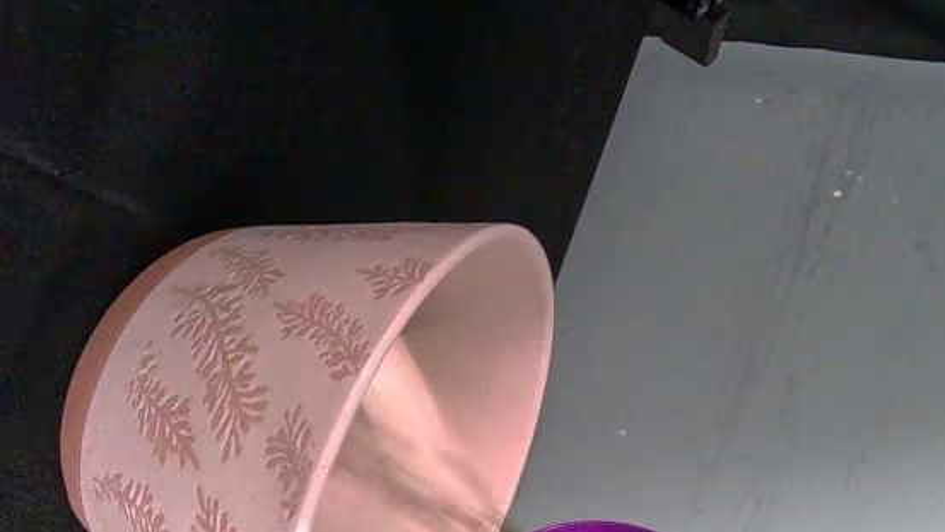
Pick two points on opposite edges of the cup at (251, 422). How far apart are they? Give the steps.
Physical size ≈ 13.5 cm
Endpoints: (83, 351), (499, 527)
Size in the image = √((499 − 83)² + (527 − 351)²) = 452 px
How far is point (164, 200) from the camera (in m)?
0.160
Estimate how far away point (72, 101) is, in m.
0.133
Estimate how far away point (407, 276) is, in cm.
13.0
